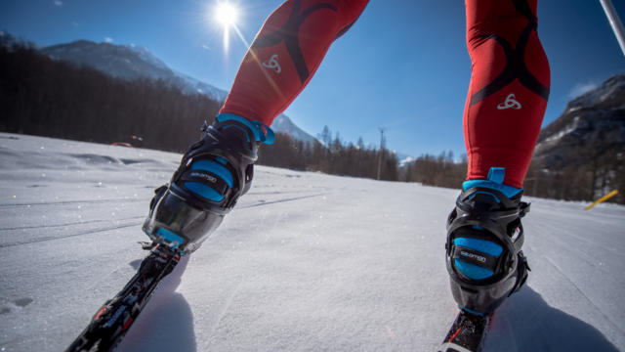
**Question:** Tell me the width of the black ski boot at (486, 243) in the real world.
**Answer:** 11.4 cm or so.

**Question:** What's the camera depth reading for the black ski boot at (486, 243)?
**Answer:** The camera is 43.3 cm from the black ski boot at (486, 243).

